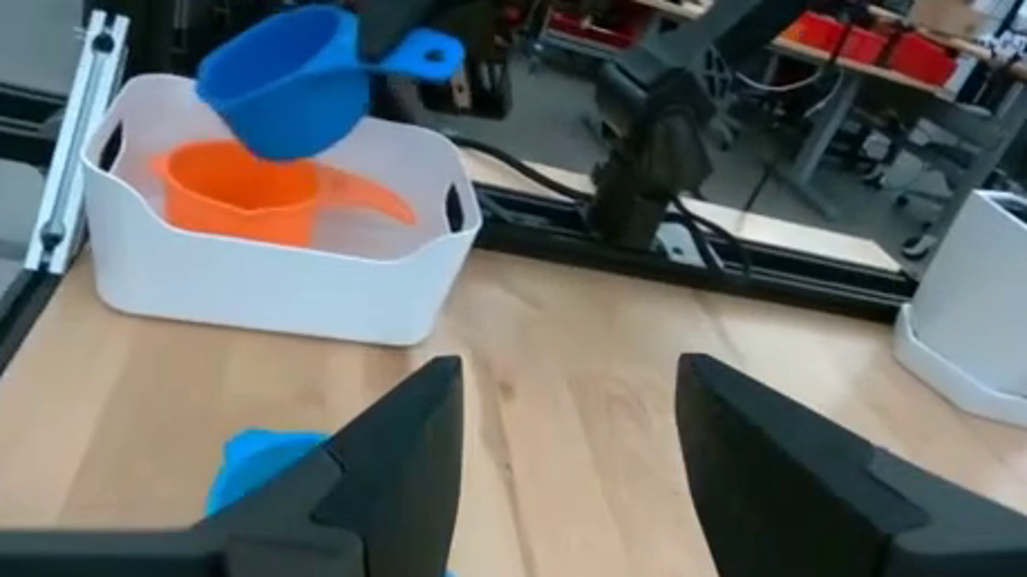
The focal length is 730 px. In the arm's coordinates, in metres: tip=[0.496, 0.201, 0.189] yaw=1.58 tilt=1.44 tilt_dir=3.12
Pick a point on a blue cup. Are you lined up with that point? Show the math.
Blue cup: pixel (291, 81)
Where the gripper would land if lowered vertically: below the image
Gap right in the image ≈ -0.093 m
Gap up in the image ≈ 0.214 m
Image right, in the arm's axes = (cos(yaw), sin(yaw)) = (cos(1.58), sin(1.58)) = (-0.009, 1.000)
Image up, in the arm's axes = (-sin(yaw), cos(yaw)) = (-1.000, -0.009)
Move = gap right × image right + gap up × image up = -0.093 × (-0.009, 1.000) + 0.214 × (-1.000, -0.009) = (-0.213, -0.095) m
Target = tip + move = (0.496, 0.201) + (-0.213, -0.095) = (0.283, 0.106) m
Distance to move = √((-0.213)² + (-0.095)²) = 0.233 m
Lined up (within 0.02 m)? 0.233 ≥ 0.02, so no
